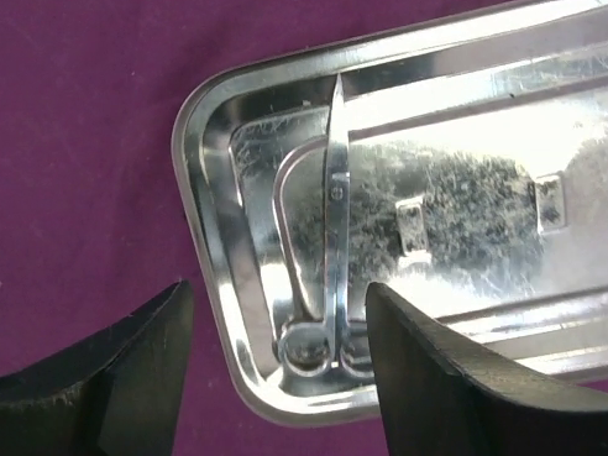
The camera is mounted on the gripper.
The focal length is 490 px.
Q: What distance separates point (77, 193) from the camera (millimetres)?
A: 212 millimeters, roughly.
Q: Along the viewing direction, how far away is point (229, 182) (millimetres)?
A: It's about 208 millimeters away.
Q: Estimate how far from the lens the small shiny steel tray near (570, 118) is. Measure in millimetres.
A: I'd estimate 204 millimeters.
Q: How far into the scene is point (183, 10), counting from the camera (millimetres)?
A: 194 millimeters or so.
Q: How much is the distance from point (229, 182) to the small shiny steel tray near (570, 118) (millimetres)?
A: Looks like 144 millimeters.
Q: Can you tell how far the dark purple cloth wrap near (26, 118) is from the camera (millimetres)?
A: Close to 205 millimeters.
